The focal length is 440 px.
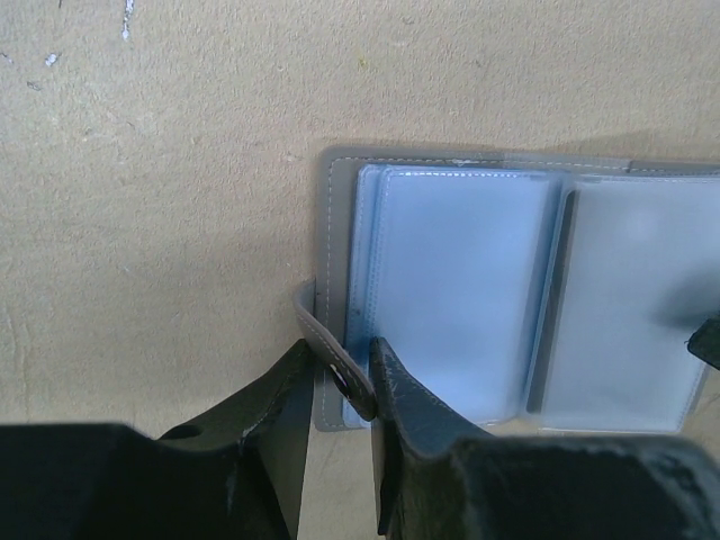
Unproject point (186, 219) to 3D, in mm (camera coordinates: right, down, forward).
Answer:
(-54, -16, 131)

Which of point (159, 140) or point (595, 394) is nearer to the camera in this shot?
point (159, 140)

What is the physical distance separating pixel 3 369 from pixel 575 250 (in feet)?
0.619

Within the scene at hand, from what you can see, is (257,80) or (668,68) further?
(668,68)

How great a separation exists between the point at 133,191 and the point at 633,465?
0.133 metres

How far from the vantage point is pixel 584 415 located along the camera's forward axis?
0.174 m

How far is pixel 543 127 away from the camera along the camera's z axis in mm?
141

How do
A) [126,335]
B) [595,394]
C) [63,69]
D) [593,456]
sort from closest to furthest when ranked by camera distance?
[593,456]
[63,69]
[126,335]
[595,394]

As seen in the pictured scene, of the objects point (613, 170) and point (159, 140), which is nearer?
point (159, 140)

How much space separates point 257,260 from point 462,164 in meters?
0.073

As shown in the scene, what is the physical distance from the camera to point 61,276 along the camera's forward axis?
0.130 metres

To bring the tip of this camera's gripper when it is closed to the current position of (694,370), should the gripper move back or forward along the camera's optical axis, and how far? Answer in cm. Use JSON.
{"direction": "forward", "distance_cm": 2.6}

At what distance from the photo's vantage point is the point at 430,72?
12.9 centimetres

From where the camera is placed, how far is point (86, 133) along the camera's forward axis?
11.8 cm

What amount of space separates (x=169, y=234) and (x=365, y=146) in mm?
65

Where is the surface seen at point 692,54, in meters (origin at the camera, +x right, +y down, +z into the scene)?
(0.107, -0.072, 0.142)

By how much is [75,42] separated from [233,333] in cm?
9.2

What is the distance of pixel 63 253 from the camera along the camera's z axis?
0.127 metres

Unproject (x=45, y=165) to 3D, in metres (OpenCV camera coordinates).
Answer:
(-0.088, -0.030, 0.119)

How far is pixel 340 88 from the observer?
0.413 feet

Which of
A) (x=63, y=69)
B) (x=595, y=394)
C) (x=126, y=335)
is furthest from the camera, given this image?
(x=595, y=394)

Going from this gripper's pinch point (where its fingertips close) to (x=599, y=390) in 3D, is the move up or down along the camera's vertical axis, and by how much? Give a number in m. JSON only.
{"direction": "down", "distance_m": 0.021}

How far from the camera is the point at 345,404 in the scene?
163mm

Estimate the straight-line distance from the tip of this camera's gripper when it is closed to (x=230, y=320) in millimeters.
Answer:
38

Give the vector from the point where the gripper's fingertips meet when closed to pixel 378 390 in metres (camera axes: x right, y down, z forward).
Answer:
(0.011, 0.002, -0.049)

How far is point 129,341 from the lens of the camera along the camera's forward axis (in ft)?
0.462

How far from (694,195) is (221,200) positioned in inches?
6.08
